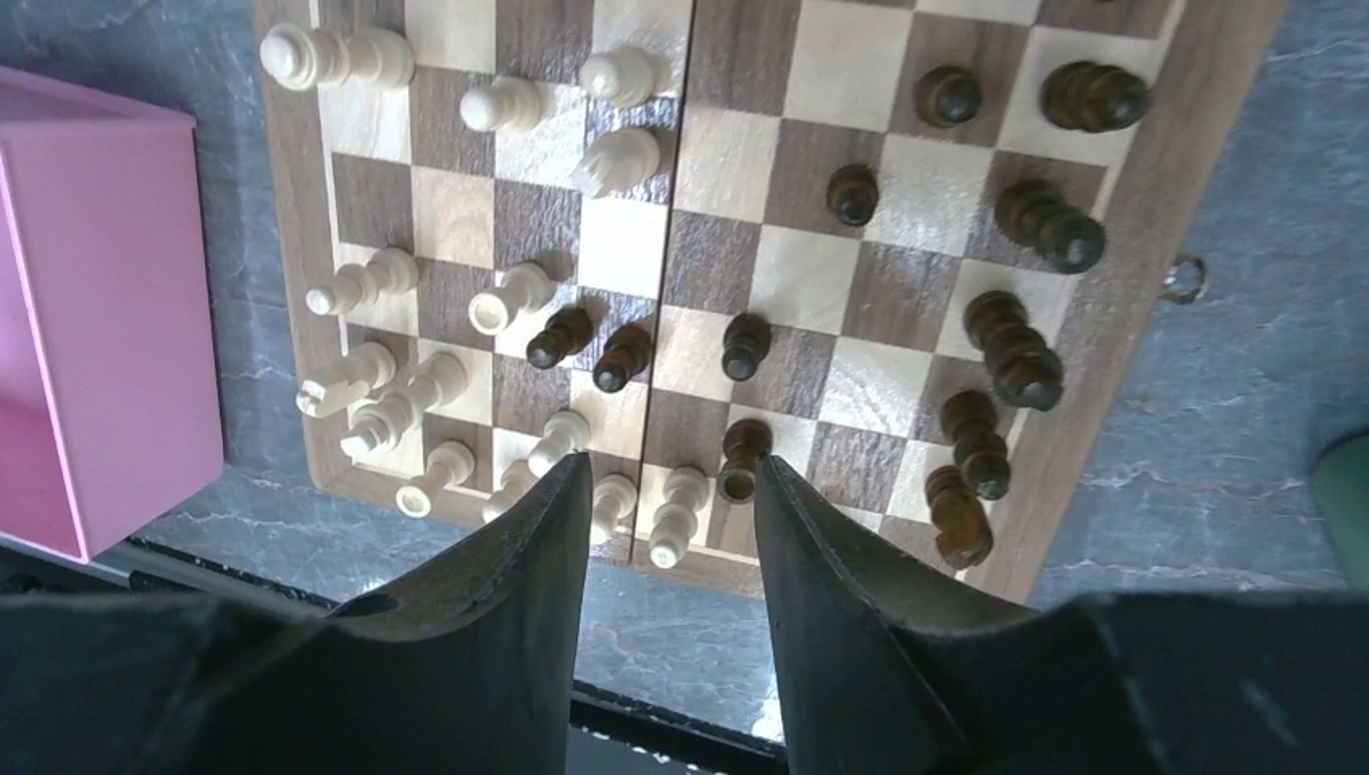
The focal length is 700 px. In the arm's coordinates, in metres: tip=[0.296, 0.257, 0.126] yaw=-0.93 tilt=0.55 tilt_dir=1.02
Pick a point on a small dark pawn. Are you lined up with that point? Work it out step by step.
Small dark pawn: pixel (748, 330)
Spot straight below the gripper: (720, 373)
Offset right in the image: about 0.005 m
Offset up in the image: about 0.009 m
Image right, in the arm's axes = (cos(yaw), sin(yaw)) = (cos(-0.93), sin(-0.93)) = (0.598, -0.802)
Image up, in the arm's axes = (-sin(yaw), cos(yaw)) = (0.802, 0.598)
Move = offset right * image right + offset up * image up = 0.005 * (0.598, -0.802) + 0.009 * (0.802, 0.598) = (0.010, 0.001) m
Goal = tip + move = (0.296, 0.257) + (0.010, 0.001) = (0.306, 0.258) m
Distance to move = sqrt(0.010^2 + 0.001^2) = 0.010 m
Lined up (within 0.02 m)? 0.010 < 0.02, so yes
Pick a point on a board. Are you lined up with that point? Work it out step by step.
Board: pixel (720, 242)
Spot straight below the gripper: (720, 373)
Offset right in the image: about -0.005 m
Offset up in the image: about 0.034 m
Image right, in the arm's axes = (cos(yaw), sin(yaw)) = (cos(-0.93), sin(-0.93)) = (0.598, -0.802)
Image up, in the arm's axes = (-sin(yaw), cos(yaw)) = (0.802, 0.598)
Move = offset right * image right + offset up * image up = -0.005 * (0.598, -0.802) + 0.034 * (0.802, 0.598) = (0.024, 0.024) m
Goal = tip + move = (0.296, 0.257) + (0.024, 0.024) = (0.320, 0.281) m
Distance to move = sqrt(0.024^2 + 0.024^2) = 0.034 m
Lined up (within 0.02 m)? 0.034 >= 0.02, so no
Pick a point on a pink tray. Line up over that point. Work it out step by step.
Pink tray: pixel (112, 436)
Spot straight below the gripper: (720, 373)
Offset right in the image: about -0.237 m
Offset up in the image: about -0.042 m
Image right, in the arm's axes = (cos(yaw), sin(yaw)) = (cos(-0.93), sin(-0.93)) = (0.598, -0.802)
Image up, in the arm's axes = (-sin(yaw), cos(yaw)) = (0.802, 0.598)
Move = offset right * image right + offset up * image up = -0.237 * (0.598, -0.802) + (-0.042) * (0.802, 0.598) = (-0.175, 0.165) m
Goal = tip + move = (0.296, 0.257) + (-0.175, 0.165) = (0.121, 0.422) m
Distance to move = sqrt((-0.175)^2 + 0.165^2) = 0.241 m
Already lined up (within 0.02 m)? 0.241 >= 0.02, so no
